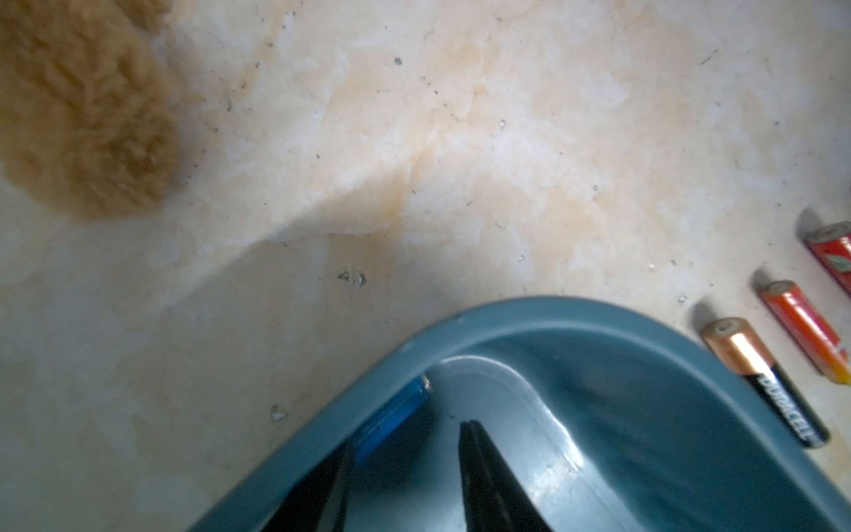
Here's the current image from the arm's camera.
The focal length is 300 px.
fingertips to the blue battery at (391,419) along approach axis (mm): 8
